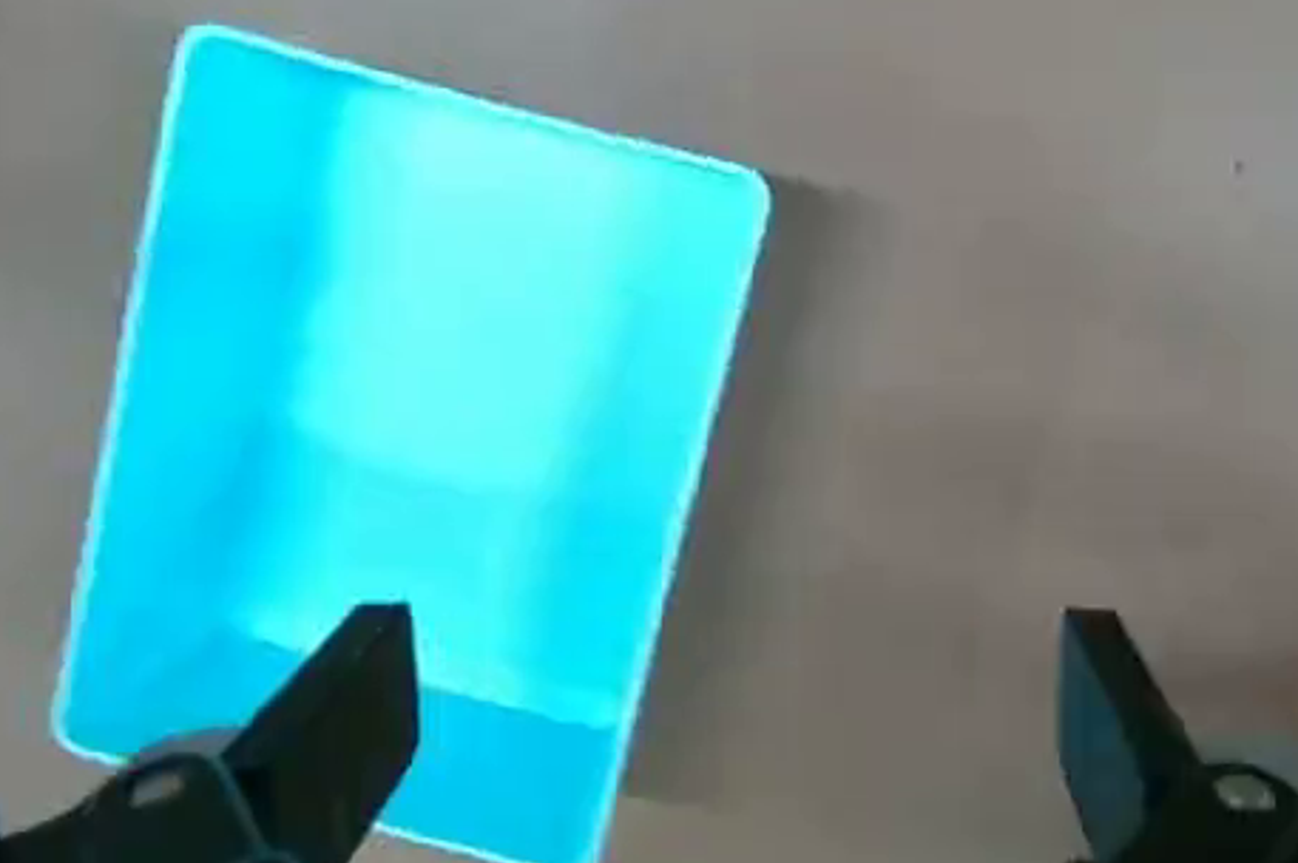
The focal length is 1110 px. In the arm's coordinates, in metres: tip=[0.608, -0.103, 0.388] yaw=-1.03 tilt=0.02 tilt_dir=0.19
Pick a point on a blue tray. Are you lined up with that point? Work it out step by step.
Blue tray: pixel (430, 330)
Going straight down, the gripper lands at: (795, 285)
Error right in the image ~ -0.180 m
Error up in the image ~ -0.022 m
Image right, in the arm's axes = (cos(yaw), sin(yaw)) = (cos(-1.03), sin(-1.03)) = (0.515, -0.857)
Image up, in the arm's axes = (-sin(yaw), cos(yaw)) = (0.857, 0.515)
Move = error right * image right + error up * image up = -0.180 * (0.515, -0.857) + (-0.022) * (0.857, 0.515) = (-0.112, 0.143) m
New position = tip + move = (0.608, -0.103) + (-0.112, 0.143) = (0.496, 0.040) m
Distance to move = sqrt((-0.112)**2 + 0.143**2) = 0.182 m
Lined up (within 0.02 m)? 0.182 >= 0.02, so no
